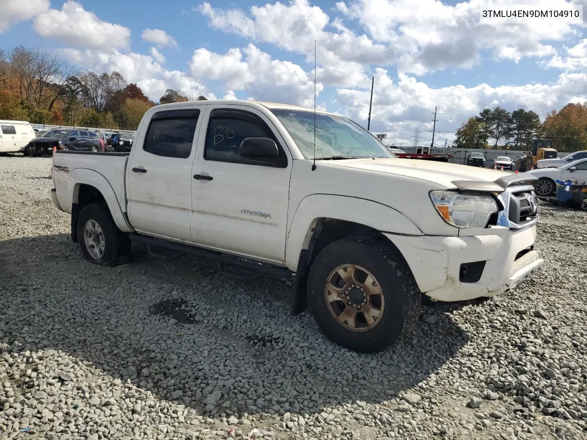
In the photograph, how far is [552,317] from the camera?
163 inches

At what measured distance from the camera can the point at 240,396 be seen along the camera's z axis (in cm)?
283

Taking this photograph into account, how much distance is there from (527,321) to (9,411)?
4.19 metres

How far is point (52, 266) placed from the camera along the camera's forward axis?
527 centimetres

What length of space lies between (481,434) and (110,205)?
4323 mm

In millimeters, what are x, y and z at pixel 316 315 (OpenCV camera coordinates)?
(188, 777, 3469)

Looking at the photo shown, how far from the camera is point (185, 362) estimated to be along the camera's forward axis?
322 centimetres

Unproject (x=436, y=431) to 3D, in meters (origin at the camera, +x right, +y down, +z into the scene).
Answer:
(0.86, 1.27, 2.55)

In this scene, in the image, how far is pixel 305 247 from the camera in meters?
3.47

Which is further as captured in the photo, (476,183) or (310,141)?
(310,141)

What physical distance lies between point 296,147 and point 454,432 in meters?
2.35

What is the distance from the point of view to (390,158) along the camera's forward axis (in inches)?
167

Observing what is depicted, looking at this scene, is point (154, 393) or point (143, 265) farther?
point (143, 265)

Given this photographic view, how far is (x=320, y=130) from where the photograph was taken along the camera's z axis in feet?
13.2

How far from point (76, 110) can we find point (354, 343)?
206 ft

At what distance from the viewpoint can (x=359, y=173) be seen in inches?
127

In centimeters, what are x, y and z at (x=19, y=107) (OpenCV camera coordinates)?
(-3001, -1235, 4681)

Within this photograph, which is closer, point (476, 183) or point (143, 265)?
point (476, 183)

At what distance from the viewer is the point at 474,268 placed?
3.01m

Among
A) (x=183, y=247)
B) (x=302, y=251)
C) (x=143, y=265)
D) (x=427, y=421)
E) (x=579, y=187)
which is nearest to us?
(x=427, y=421)

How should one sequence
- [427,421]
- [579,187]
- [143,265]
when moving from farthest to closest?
[579,187]
[143,265]
[427,421]

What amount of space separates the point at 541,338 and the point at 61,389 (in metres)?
3.80

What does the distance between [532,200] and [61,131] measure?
26.5 metres
